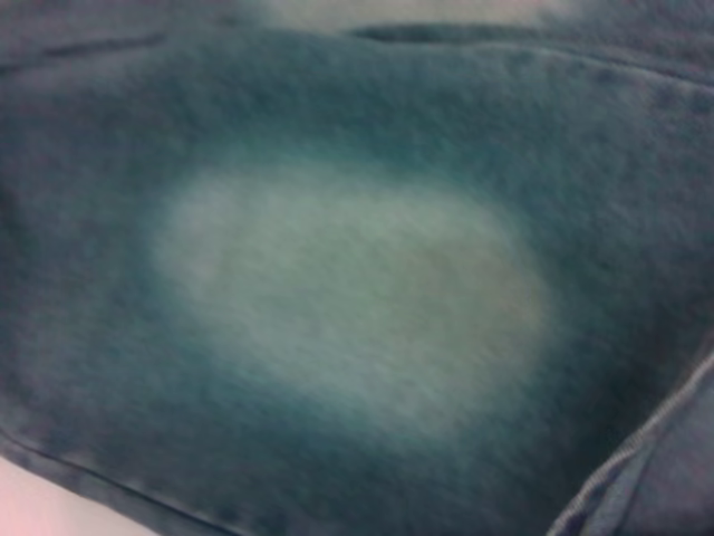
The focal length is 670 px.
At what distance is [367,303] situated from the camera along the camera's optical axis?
0.845 feet

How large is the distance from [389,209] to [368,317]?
44 mm

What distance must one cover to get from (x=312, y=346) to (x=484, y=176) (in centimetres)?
9.2

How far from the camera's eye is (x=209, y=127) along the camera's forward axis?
29.1 cm

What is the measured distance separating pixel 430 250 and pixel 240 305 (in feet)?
0.271

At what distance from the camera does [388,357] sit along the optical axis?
24.8 centimetres

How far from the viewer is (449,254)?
0.252 meters

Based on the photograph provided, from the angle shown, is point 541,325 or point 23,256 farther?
point 23,256

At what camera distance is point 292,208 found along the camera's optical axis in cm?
28.0

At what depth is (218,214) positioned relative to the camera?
0.292m

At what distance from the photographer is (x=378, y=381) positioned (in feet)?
0.809

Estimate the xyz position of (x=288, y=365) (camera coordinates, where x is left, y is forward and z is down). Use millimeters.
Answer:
(30, 263, 37)

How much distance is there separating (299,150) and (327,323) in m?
0.074

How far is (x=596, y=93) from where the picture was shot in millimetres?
235

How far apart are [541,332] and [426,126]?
0.088 metres

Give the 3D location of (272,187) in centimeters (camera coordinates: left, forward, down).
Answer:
(3.9, 28.5, -3.5)

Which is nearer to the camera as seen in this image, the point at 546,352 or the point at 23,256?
the point at 546,352

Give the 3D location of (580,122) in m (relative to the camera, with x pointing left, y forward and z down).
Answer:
(-0.075, 0.237, -0.051)

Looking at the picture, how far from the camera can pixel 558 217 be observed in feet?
0.784

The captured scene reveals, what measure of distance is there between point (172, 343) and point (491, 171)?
150mm
